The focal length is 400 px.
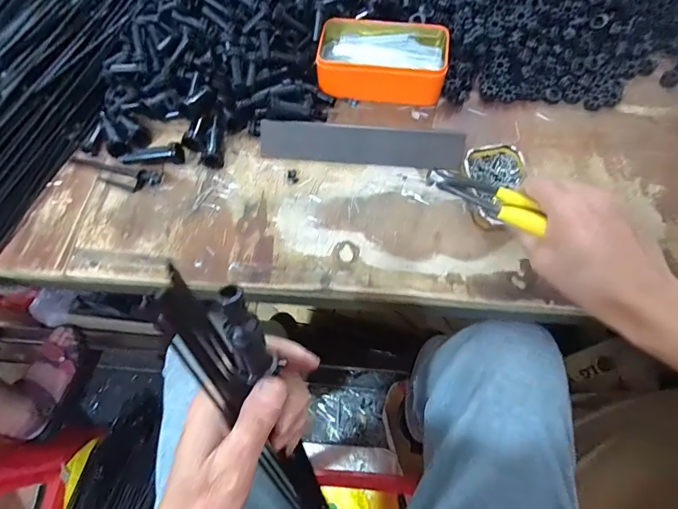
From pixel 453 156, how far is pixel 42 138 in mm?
443

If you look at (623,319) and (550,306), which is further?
(550,306)

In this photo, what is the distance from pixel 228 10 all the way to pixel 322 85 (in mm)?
130

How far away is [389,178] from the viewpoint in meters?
0.426

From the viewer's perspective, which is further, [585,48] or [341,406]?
[341,406]

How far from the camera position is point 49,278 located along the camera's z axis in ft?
1.278

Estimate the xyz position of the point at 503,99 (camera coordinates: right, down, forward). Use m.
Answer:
(0.189, -0.177, 0.454)

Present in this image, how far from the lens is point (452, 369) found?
1.530ft

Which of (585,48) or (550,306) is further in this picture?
(585,48)

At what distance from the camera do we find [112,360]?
1072mm

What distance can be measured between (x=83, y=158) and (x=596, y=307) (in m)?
0.512

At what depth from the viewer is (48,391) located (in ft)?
2.733

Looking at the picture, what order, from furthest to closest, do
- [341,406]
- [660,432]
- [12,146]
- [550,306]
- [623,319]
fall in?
[341,406] → [660,432] → [12,146] → [550,306] → [623,319]

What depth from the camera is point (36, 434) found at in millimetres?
828

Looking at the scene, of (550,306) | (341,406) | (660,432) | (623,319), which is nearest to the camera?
(623,319)

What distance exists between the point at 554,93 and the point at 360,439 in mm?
857

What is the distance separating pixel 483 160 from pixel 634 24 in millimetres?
263

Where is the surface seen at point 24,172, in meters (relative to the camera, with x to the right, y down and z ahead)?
(-0.333, -0.087, 0.419)

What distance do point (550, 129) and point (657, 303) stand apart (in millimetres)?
255

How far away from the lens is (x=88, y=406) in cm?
101.7

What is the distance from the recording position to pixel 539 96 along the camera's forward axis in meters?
0.450

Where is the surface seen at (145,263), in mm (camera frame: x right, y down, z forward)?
(-194, 9, 398)

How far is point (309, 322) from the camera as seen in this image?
43.13 inches
